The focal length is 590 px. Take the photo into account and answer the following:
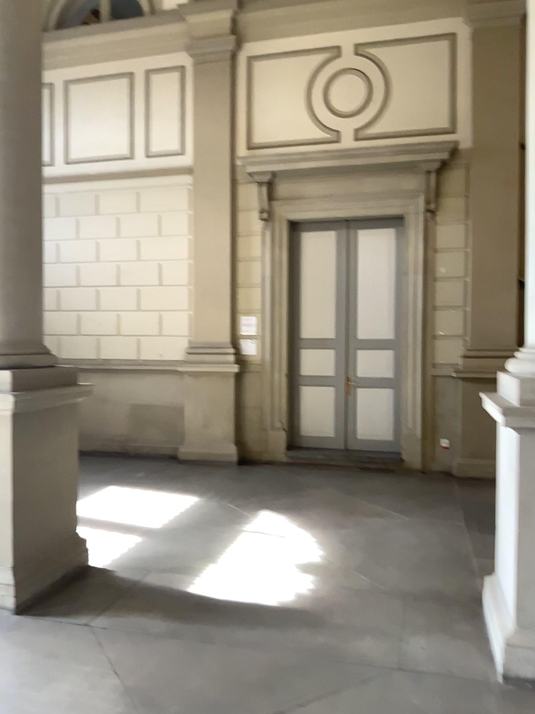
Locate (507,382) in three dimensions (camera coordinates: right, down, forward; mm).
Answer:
(1136, 155, 2805)

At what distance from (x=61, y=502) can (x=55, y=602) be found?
0.67m

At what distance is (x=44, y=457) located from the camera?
389 cm

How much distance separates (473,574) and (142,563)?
7.70 feet

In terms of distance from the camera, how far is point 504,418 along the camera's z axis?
2.89 metres

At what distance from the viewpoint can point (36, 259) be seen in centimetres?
392

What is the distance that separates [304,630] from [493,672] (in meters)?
1.00

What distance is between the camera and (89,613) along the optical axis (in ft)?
11.6

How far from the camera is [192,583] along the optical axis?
3996 mm

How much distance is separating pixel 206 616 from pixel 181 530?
4.97ft

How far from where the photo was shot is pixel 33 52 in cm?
391

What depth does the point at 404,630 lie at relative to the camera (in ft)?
11.0

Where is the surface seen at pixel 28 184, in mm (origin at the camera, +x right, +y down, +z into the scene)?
(-1555, -1075, 3875)

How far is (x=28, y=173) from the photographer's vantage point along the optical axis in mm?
3879

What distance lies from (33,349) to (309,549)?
2.53m

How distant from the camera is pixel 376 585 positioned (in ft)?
13.0

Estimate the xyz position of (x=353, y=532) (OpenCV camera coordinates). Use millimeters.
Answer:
(727, 1524, 4941)
